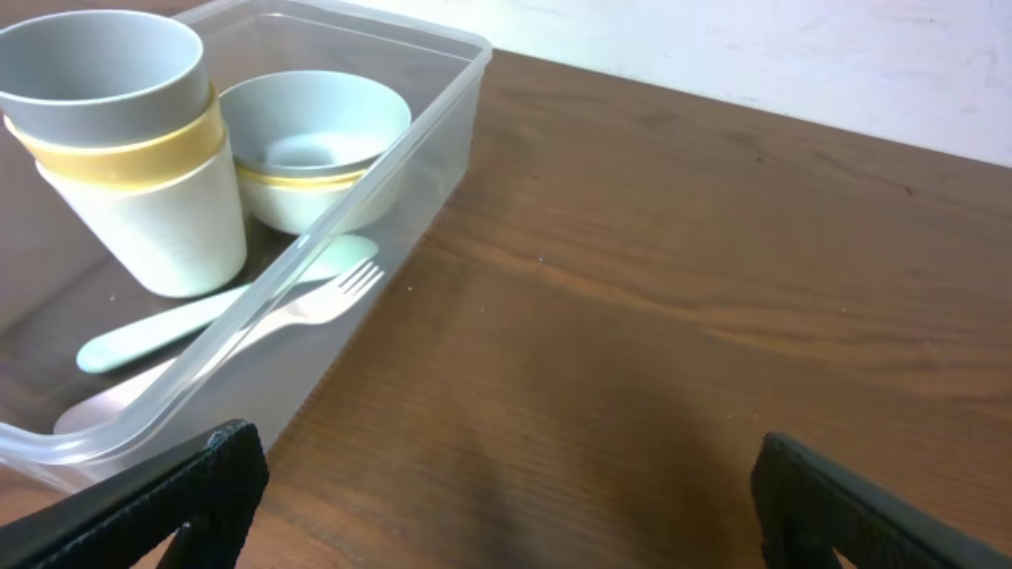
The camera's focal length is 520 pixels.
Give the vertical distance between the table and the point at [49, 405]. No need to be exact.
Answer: 0mm.
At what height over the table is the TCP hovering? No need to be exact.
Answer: 135mm.
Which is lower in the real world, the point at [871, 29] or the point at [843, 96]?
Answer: The point at [843, 96].
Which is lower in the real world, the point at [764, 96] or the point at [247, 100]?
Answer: The point at [764, 96].
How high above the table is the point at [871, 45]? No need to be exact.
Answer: 84mm.
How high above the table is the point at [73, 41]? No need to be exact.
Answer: 131mm.
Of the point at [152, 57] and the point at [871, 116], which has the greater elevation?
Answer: The point at [152, 57].
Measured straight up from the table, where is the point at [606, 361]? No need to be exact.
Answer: 0mm.
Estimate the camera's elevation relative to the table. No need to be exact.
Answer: 227mm.
